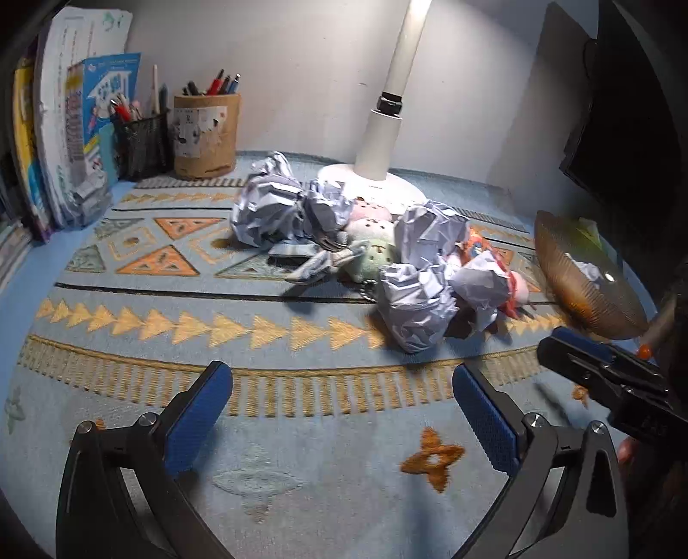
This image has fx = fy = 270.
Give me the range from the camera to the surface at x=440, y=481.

11.6 centimeters.

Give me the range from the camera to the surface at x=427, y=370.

17.2 centimeters.

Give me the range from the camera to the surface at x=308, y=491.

10.4 centimeters.

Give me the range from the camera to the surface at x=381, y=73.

30.9 centimeters.

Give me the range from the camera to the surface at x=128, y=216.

22.5 centimeters.

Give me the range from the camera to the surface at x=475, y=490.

11.1 centimeters.

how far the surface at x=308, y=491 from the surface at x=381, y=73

48.7 centimeters.

